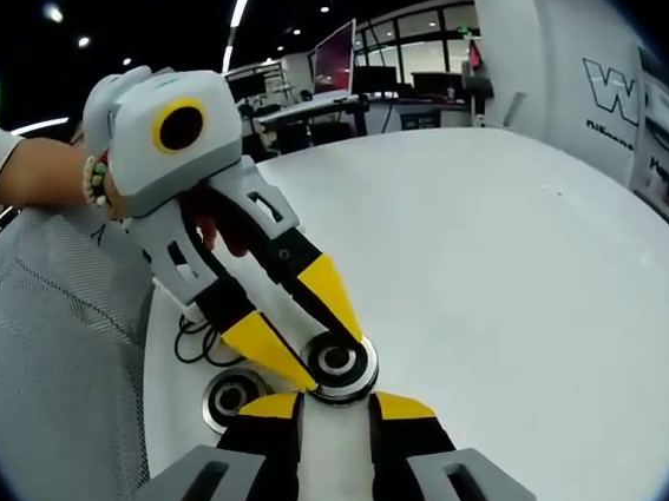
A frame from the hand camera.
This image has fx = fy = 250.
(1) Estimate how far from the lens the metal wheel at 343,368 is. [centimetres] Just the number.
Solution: 11
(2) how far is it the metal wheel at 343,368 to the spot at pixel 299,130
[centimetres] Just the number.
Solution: 353
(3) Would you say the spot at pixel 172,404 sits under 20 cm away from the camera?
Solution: Yes
